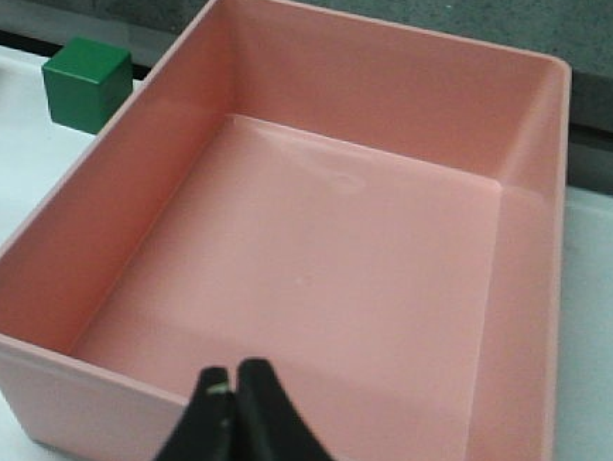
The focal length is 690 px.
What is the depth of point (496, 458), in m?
0.305
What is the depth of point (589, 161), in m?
0.503
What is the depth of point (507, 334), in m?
0.359
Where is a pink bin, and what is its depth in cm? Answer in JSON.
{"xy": [322, 194], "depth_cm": 49.4}
